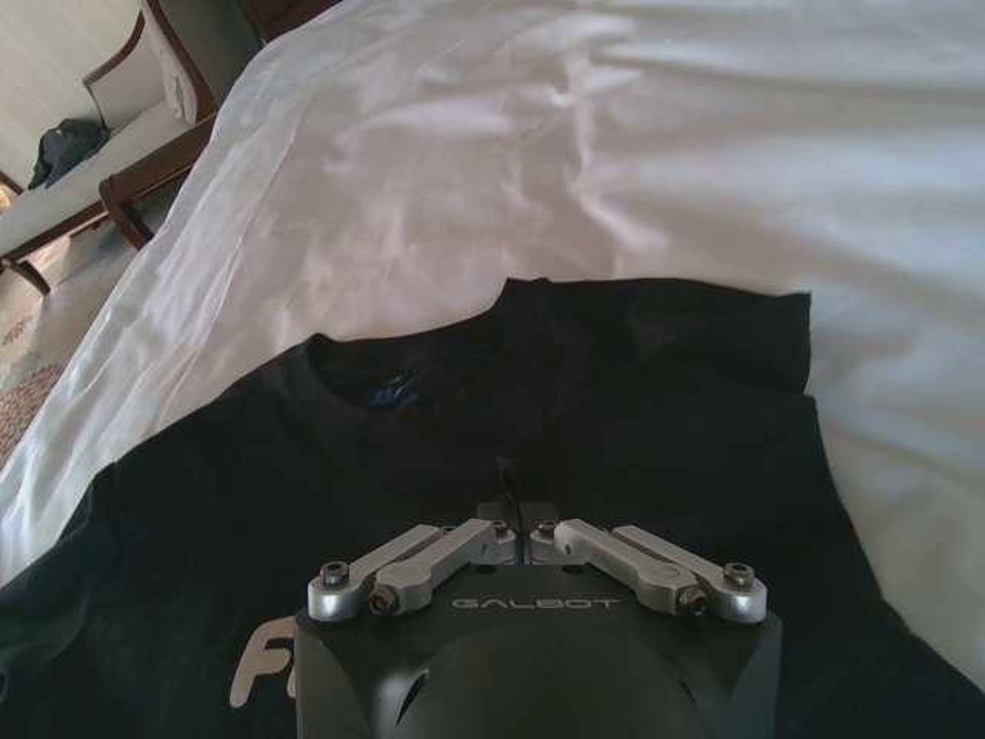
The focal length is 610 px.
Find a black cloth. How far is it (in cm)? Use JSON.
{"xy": [70, 142], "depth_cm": 305.7}
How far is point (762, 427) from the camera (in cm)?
27.2
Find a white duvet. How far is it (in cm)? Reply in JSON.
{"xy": [411, 153], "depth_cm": 62.7}
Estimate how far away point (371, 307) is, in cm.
47.3
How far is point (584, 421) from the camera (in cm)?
32.1
